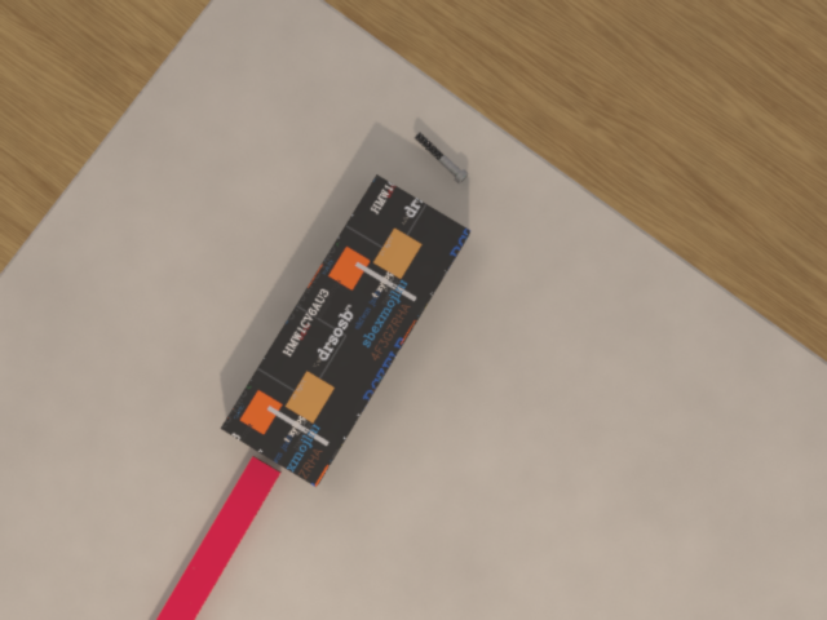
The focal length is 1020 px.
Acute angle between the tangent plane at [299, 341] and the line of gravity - 90°
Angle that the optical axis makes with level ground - 86°
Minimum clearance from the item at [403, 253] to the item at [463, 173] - 2.0 centimeters
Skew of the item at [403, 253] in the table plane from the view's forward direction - 30°
